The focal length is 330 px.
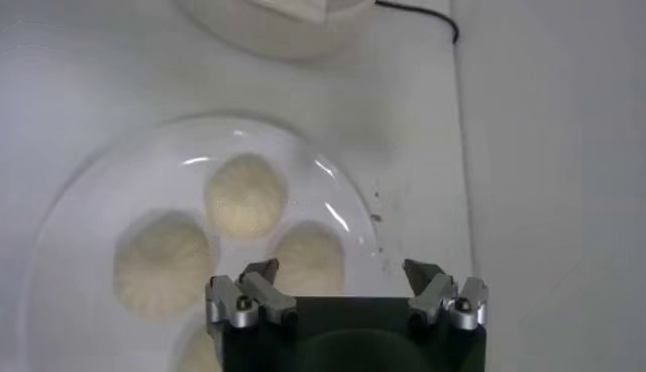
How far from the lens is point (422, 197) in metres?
0.43

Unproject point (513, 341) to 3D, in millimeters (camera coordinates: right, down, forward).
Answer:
(230, 189, 404)

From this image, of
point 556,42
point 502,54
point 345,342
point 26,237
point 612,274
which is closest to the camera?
point 345,342

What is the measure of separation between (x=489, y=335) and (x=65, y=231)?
493 mm

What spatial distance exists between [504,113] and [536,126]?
0.181 feet

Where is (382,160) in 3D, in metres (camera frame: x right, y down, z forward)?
(0.070, -0.035, 0.422)

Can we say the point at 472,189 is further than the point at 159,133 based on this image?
Yes

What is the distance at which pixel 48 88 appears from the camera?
1.015 ft

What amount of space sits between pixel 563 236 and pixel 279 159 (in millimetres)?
323

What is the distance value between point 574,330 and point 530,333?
53 mm

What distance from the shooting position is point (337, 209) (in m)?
0.38

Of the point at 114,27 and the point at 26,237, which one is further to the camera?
the point at 114,27

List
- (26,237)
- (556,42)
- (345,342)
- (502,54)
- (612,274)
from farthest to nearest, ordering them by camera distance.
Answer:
(502,54) → (556,42) → (612,274) → (26,237) → (345,342)

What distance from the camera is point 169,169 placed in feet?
1.06

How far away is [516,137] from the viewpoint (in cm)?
42.6

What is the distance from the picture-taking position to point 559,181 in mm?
367

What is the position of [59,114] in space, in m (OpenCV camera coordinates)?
(-0.252, -0.068, 0.309)

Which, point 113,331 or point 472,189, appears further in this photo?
point 472,189

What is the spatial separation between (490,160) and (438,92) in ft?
0.39

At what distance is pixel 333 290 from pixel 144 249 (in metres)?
0.20

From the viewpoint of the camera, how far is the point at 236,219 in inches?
13.51

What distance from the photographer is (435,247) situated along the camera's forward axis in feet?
1.40

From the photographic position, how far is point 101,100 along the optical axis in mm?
323
